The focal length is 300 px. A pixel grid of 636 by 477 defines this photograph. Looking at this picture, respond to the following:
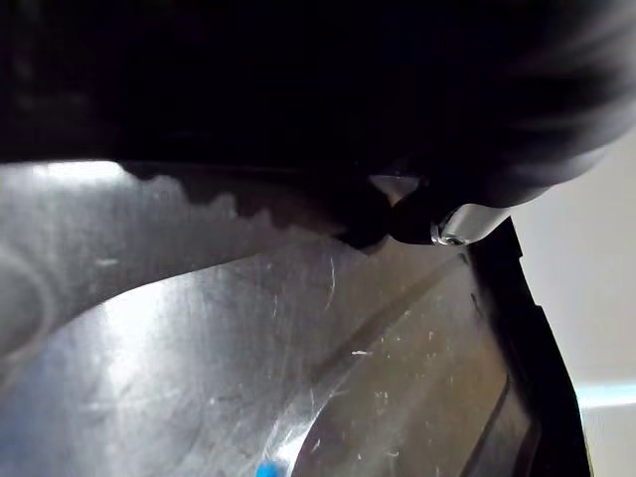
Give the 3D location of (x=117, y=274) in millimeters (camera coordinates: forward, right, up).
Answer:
(72, -49, -6)

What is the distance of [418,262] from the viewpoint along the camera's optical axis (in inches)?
4.62

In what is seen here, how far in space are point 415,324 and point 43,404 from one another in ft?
0.330

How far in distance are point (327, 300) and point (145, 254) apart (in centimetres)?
5.0

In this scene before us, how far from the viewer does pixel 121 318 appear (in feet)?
0.231

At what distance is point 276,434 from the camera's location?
75mm

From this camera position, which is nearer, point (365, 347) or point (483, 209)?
point (483, 209)

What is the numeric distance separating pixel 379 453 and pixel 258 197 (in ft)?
0.281

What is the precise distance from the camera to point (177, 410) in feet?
0.231

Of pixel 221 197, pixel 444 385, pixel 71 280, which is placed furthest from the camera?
pixel 444 385

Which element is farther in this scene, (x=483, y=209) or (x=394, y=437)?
(x=394, y=437)

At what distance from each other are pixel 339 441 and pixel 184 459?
3.9cm

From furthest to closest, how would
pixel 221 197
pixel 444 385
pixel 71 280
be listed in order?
pixel 444 385, pixel 221 197, pixel 71 280

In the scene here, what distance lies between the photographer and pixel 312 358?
0.083 meters

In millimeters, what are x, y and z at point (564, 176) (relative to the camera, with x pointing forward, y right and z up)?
(73, 59, 18)

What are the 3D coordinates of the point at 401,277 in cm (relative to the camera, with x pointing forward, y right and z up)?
(10.9, 2.8, -1.1)

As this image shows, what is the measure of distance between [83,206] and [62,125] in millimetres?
16

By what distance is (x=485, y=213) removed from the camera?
7.8 cm

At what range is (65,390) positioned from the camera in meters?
0.054

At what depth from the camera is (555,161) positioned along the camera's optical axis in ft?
0.219

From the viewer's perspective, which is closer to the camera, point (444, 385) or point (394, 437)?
point (394, 437)

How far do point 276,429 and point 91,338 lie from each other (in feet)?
0.156

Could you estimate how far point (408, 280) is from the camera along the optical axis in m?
0.112
